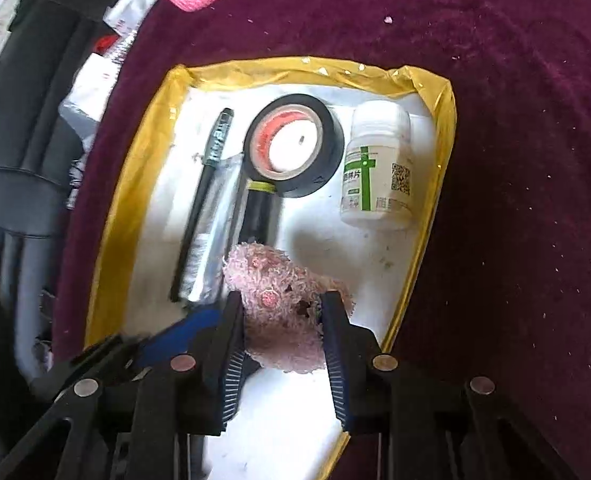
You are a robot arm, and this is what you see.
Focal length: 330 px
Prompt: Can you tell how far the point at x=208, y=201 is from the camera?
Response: 8.1 inches

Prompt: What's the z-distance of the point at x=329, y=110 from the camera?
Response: 6.6 inches

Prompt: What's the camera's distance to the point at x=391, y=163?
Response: 5.2 inches

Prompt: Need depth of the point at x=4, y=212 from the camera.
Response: 28.2 inches

